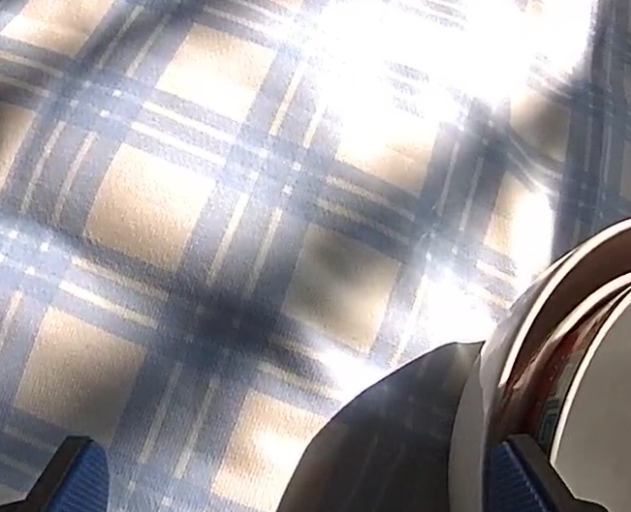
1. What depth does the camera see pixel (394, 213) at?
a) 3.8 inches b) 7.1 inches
b
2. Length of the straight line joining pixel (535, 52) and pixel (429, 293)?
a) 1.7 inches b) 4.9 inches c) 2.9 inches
b
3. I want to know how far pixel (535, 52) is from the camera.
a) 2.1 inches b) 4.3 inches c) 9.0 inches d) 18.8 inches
c
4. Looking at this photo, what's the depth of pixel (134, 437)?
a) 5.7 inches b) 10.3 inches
a
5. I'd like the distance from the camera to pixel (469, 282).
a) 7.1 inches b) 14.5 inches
a
